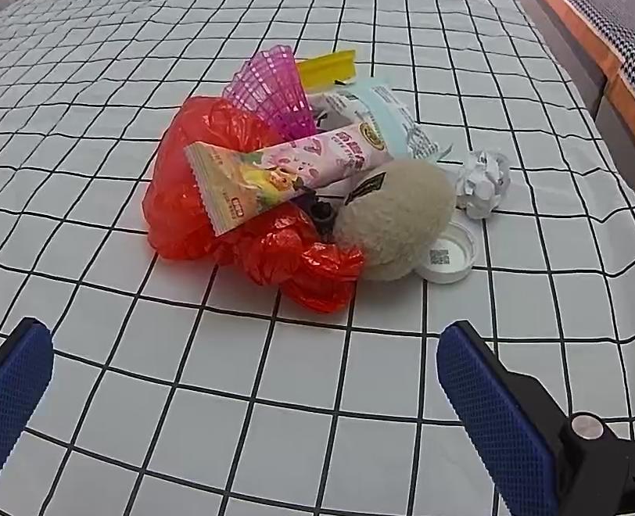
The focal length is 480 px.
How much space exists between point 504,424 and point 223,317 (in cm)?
18.4

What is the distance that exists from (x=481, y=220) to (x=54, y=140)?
0.342 meters

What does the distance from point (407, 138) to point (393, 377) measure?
0.513ft

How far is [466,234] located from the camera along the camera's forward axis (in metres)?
0.281

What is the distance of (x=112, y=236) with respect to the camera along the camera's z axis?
28.6 cm

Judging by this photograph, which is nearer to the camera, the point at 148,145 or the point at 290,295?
the point at 290,295

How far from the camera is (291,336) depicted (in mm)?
243

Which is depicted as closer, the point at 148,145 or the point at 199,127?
the point at 199,127

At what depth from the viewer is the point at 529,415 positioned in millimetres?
82

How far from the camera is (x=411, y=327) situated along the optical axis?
246 mm

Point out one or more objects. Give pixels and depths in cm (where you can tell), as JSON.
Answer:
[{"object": "white round lid", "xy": [446, 256], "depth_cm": 27.4}, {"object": "fuzzy beige ball", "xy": [396, 216], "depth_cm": 22.6}, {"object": "long counter", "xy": [11, 166], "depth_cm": 33.2}, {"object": "pink plastic net cup", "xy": [274, 91]}, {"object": "scrunched white paper ball", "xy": [485, 177], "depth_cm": 28.4}, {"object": "crinkly red plastic bag", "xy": [182, 188]}]

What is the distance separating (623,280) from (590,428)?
0.748ft

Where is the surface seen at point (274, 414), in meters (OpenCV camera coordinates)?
(-0.018, 0.073, 0.216)

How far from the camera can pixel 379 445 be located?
0.206 m

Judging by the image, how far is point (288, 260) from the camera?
223mm

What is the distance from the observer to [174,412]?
8.40 inches

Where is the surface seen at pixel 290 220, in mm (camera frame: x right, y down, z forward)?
(-13, -17, 223)

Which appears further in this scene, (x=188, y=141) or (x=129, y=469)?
(x=188, y=141)
